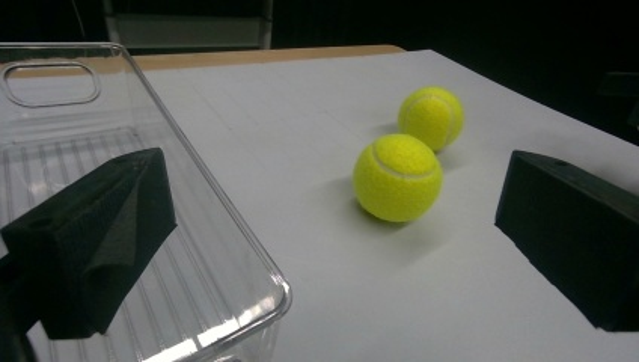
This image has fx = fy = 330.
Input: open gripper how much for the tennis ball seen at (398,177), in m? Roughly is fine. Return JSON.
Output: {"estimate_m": 0.06}
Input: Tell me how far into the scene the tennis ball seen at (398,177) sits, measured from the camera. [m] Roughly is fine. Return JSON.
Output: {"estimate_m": 0.22}
